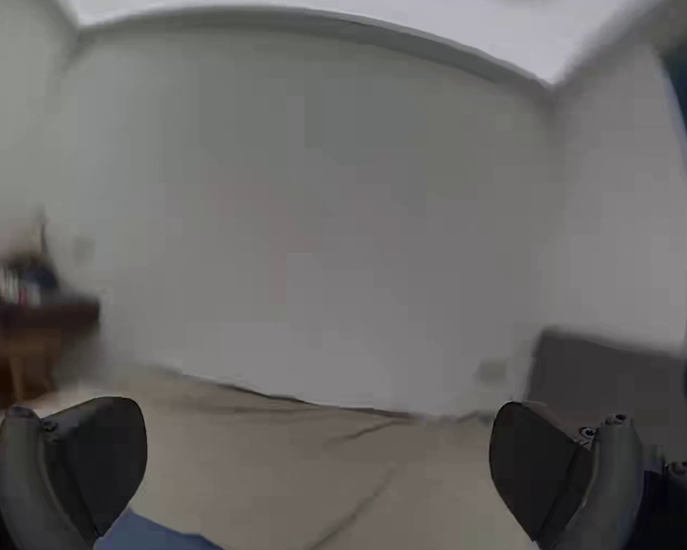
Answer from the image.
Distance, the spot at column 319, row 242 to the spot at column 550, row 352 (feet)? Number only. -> 4.1
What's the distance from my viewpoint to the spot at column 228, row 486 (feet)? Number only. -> 2.1
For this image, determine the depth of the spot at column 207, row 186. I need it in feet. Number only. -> 4.3
